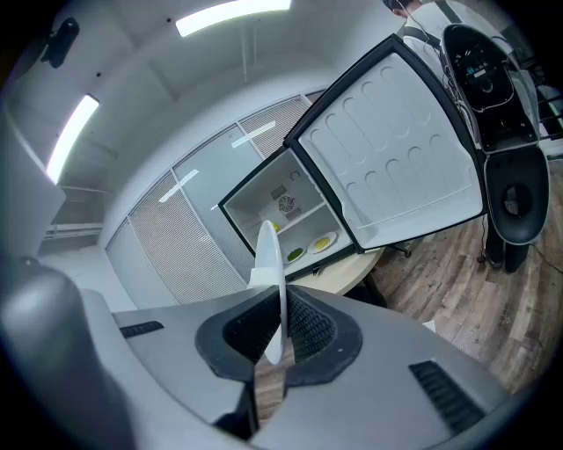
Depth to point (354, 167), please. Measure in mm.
I'd estimate 309 mm.
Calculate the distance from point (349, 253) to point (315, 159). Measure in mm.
Somewhere around 365 mm.
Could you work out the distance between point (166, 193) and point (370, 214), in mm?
Close to 2214 mm.
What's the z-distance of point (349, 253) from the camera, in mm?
Depth: 475 mm.
